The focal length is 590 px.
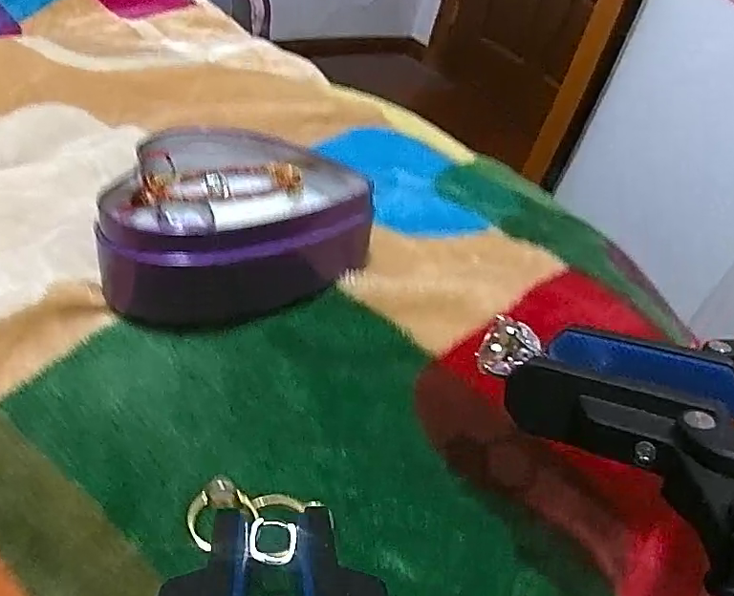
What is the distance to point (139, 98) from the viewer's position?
1.033 feet

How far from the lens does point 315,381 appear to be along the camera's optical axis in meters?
0.188

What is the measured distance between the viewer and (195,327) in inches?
7.73

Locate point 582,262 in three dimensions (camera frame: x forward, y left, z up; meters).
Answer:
(0.291, -0.112, 0.021)

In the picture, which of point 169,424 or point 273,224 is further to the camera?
point 273,224

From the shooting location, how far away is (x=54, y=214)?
23.2 centimetres

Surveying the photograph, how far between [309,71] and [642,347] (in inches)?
21.64

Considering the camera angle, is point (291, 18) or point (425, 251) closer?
point (425, 251)

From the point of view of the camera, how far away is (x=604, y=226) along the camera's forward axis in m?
1.242

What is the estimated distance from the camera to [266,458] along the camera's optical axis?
163 mm

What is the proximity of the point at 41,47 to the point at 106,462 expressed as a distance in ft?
1.008

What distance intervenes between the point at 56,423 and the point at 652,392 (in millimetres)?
159

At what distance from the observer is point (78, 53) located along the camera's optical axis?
32.9 centimetres

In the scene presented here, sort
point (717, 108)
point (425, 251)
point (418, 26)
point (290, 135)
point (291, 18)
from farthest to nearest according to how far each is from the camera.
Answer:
point (418, 26)
point (291, 18)
point (717, 108)
point (290, 135)
point (425, 251)

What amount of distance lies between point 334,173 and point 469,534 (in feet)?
0.480

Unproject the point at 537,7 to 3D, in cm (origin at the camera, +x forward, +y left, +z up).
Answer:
(178.4, -60.8, 100.1)

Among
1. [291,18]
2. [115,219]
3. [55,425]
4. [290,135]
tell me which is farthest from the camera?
[291,18]

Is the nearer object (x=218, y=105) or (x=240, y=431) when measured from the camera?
(x=240, y=431)

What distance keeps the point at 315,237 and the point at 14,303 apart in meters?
0.108

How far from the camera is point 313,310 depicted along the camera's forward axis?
0.687 feet

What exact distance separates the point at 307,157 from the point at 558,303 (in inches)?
4.78

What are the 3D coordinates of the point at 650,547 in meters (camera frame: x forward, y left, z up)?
(0.175, -0.102, -0.081)

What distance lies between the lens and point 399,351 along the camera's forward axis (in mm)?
205
